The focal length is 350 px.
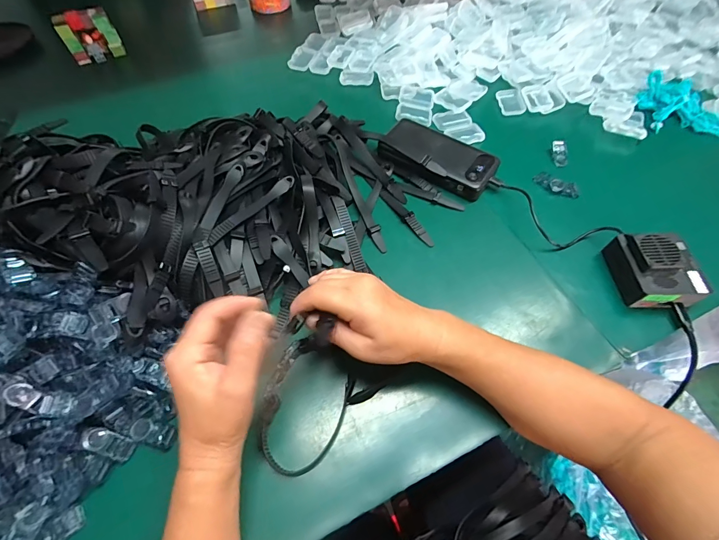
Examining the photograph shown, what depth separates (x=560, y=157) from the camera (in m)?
0.503

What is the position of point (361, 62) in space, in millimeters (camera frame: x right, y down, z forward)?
(3, -360, 616)

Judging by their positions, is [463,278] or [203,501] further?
[463,278]

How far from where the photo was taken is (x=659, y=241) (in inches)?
14.70

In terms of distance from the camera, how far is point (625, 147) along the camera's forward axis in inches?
21.35

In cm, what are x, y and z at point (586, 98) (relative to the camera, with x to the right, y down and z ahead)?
(36.7, -27.7, 57.3)

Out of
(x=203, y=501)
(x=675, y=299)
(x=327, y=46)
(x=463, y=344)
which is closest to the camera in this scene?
(x=203, y=501)

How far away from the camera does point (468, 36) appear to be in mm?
660

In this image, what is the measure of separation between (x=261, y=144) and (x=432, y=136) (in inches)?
9.25

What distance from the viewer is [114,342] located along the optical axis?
1.021 feet

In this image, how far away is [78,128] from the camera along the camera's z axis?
52.5cm

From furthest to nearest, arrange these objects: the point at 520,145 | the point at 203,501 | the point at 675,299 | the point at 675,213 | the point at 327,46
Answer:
1. the point at 675,213
2. the point at 327,46
3. the point at 520,145
4. the point at 675,299
5. the point at 203,501

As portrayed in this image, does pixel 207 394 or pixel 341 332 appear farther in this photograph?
pixel 341 332

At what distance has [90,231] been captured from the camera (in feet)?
1.023

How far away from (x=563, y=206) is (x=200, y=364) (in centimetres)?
47.5

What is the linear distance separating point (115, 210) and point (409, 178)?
1.108ft

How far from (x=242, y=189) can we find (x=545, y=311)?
1.204ft

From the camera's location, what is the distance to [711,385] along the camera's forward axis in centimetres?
100.4

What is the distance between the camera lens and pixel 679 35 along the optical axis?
2.176 ft

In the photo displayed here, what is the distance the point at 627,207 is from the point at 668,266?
0.651m

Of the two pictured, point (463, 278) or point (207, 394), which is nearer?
point (207, 394)

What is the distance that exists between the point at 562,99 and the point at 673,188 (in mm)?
398

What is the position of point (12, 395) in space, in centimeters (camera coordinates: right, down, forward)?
(-28.2, 10.2, 28.8)
